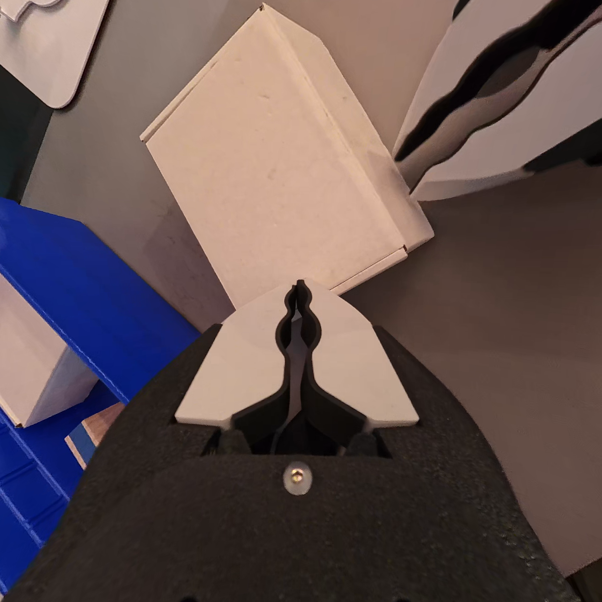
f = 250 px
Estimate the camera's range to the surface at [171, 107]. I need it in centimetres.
15.6 centimetres
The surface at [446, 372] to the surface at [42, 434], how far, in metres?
0.381 metres
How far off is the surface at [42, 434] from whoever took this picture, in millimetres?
255 millimetres
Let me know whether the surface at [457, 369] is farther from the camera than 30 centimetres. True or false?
false
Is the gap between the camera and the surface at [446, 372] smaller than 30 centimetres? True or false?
true
